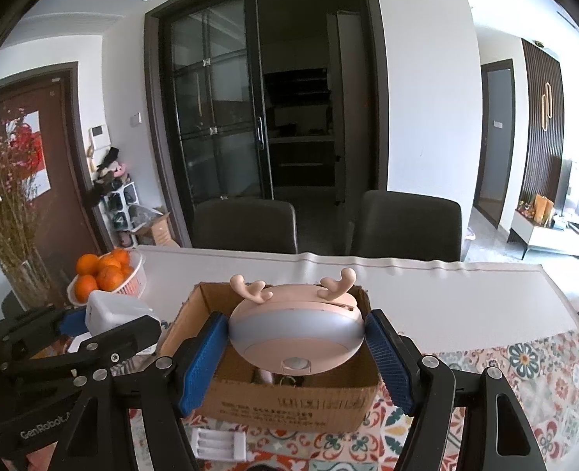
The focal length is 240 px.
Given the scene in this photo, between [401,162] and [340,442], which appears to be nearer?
[340,442]

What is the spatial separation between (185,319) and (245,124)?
1403mm

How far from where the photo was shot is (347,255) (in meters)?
1.823

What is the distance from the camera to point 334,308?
0.098 meters

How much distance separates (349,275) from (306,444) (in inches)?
11.55

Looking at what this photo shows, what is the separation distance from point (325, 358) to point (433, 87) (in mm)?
1434

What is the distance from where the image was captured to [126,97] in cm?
130.6

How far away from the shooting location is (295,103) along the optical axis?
9.781ft

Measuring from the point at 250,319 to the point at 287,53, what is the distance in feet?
11.563

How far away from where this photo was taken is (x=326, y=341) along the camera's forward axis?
0.315 feet

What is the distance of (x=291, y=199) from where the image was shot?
119.15 inches

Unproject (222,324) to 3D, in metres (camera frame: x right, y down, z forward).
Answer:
(-0.031, 0.041, 0.103)

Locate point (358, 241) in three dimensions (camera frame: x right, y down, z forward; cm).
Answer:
(22.8, 1.9, 77.9)

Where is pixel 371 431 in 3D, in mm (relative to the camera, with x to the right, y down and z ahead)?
(111, 264, 232)

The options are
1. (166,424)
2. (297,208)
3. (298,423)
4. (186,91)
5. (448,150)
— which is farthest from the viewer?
(297,208)

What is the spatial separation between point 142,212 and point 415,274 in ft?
6.009

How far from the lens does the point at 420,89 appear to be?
97.7 centimetres

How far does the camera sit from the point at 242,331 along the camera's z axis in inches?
3.93

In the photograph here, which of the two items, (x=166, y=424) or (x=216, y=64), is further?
(x=216, y=64)

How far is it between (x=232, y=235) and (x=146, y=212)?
1.283 metres

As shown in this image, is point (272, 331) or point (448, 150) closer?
point (272, 331)

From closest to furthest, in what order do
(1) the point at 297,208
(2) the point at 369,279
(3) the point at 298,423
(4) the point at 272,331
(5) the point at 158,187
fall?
(4) the point at 272,331
(3) the point at 298,423
(2) the point at 369,279
(5) the point at 158,187
(1) the point at 297,208

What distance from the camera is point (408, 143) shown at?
3.750 feet
